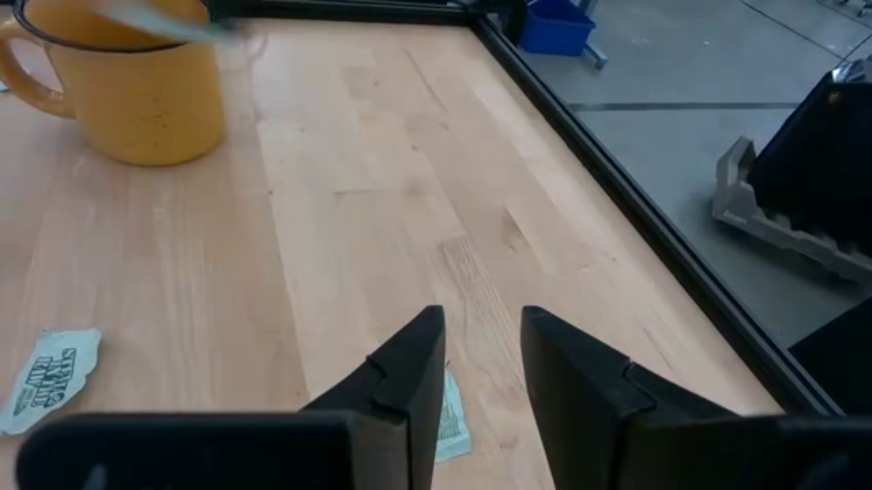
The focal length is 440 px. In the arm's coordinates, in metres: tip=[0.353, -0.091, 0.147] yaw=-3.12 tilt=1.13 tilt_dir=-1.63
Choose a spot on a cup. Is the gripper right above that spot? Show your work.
Cup: pixel (141, 95)
Going straight down, the gripper lands: below the image
Error right in the image ≈ -0.193 m
Error up in the image ≈ 0.205 m
Image right, in the arm's axes = (cos(yaw), sin(yaw)) = (cos(-3.12), sin(-3.12)) = (-1.000, -0.022)
Image up, in the arm's axes = (-sin(yaw), cos(yaw)) = (0.022, -1.000)
Move = error right * image right + error up * image up = -0.193 * (-1.000, -0.022) + 0.205 * (0.022, -1.000) = (0.198, -0.201) m
Goal = tip + move = (0.353, -0.091) + (0.198, -0.201) = (0.551, -0.292) m
Length of the move = sqrt(0.198^2 + (-0.201)^2) = 0.282 m
Lined up (within 0.02 m)? 0.282 >= 0.02, so no
